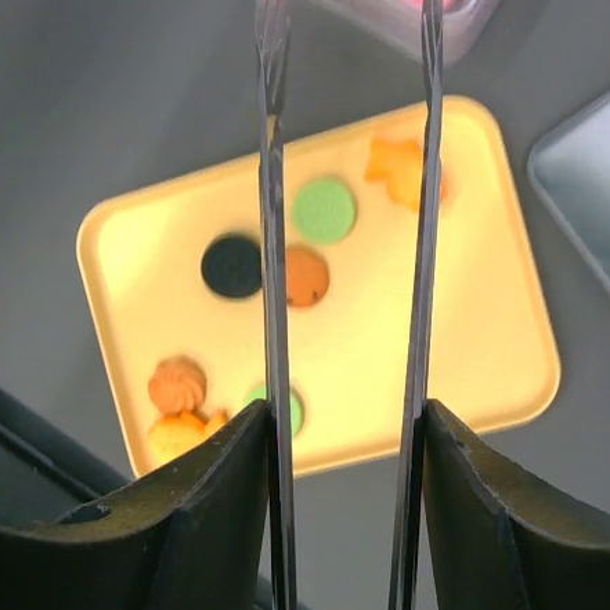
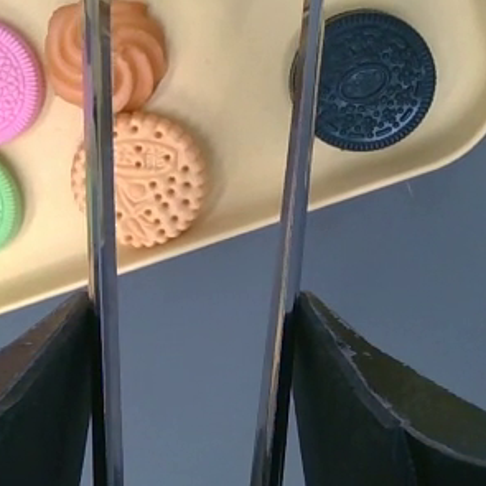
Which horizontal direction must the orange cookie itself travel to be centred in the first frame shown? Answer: right
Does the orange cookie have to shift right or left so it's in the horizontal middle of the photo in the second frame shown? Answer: right
